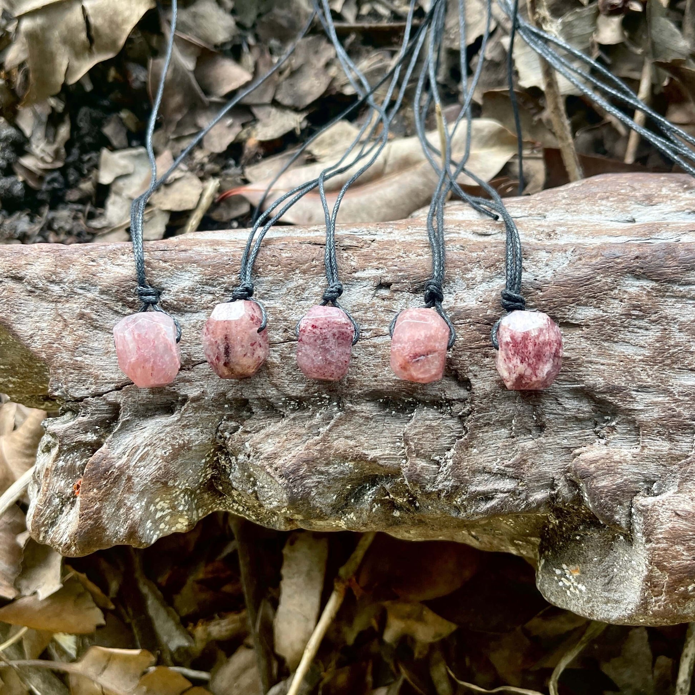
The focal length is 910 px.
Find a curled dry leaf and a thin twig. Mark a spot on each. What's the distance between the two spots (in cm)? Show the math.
Curled dry leaf: at (388, 179), depth ≈ 27.8 cm
Thin twig: at (638, 113), depth ≈ 28.6 cm
Gap in the image plane ≈ 8.2 cm
Depth gap = 28.6 − 27.8 = 0.8 cm
Straight-line distance = √(gap in the image plane² + depth gap²) = √(8.2² + 0.8²) = 8.2 cm
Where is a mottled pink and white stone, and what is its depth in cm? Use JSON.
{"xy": [529, 350], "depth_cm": 20.3}
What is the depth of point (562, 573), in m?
0.210
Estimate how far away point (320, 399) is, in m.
0.216
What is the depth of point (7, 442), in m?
0.260
